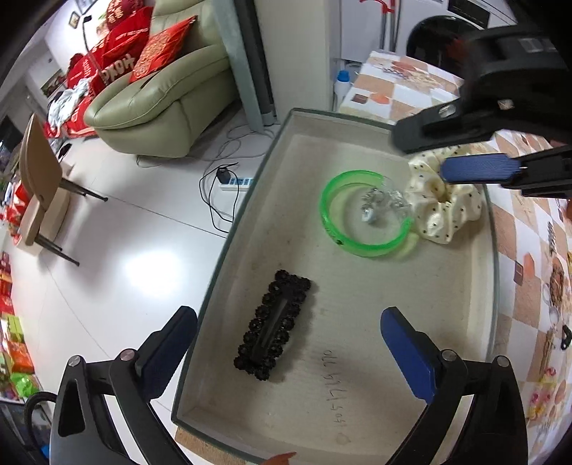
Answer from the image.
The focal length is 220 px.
nearest to cam (the tray floor at (357,339)|the point at (191,315)) = The point at (191,315).
which farther the shallow beige tray at (411,314) vs the point at (161,137) = The point at (161,137).
more remote of the point at (137,138) and the point at (476,207) = The point at (137,138).
